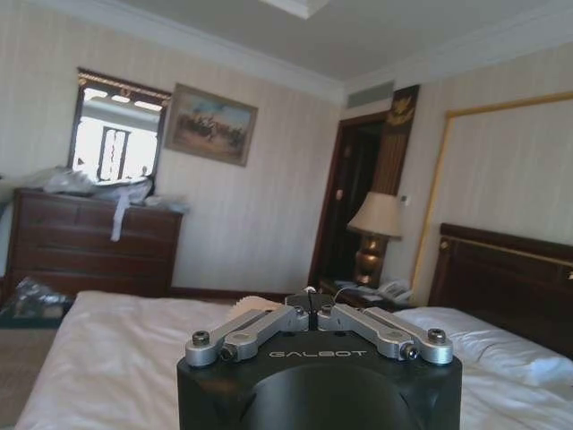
I need the actual distance from point (x=33, y=183) to point (x=173, y=245), not the on-screen one. Reply in plain English.
The distance is about 1.12 m.
Let me know whether point (x=15, y=16) is farther from the camera than 1.7 m. True or false?
true
Which of these is closer to the viewer: point (x=173, y=245) or point (x=423, y=271)? Reply in plain English.
That would be point (x=423, y=271).
At what distance from the camera does point (x=122, y=53) appear? Reply in plain English.
Depth: 3.06 m.
